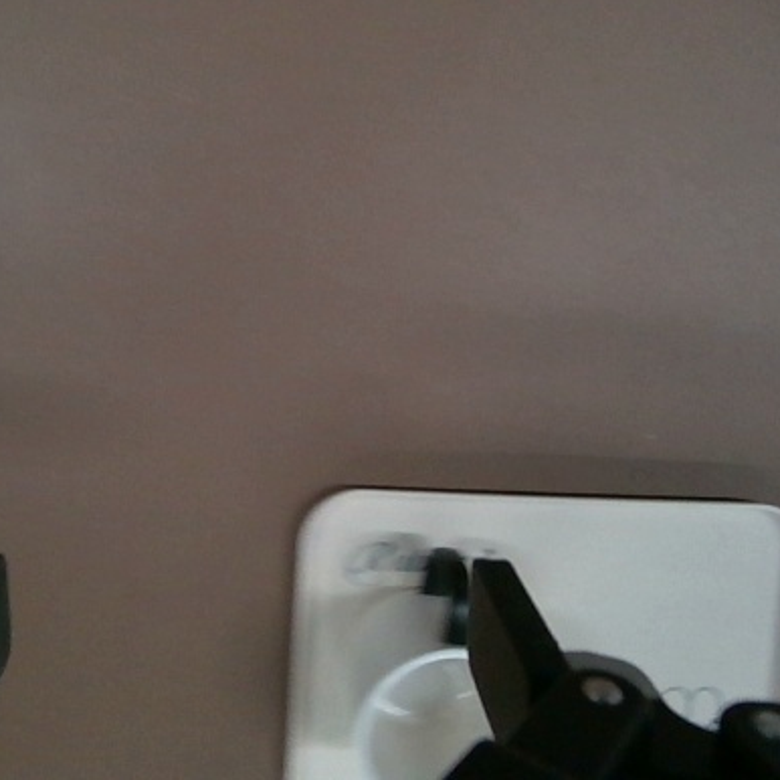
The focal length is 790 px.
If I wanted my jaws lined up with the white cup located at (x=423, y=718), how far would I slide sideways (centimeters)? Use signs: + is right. +9.2
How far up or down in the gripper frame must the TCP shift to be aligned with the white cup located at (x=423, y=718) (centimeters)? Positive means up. -21.5
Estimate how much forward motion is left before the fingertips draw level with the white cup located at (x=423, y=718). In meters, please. 0.289
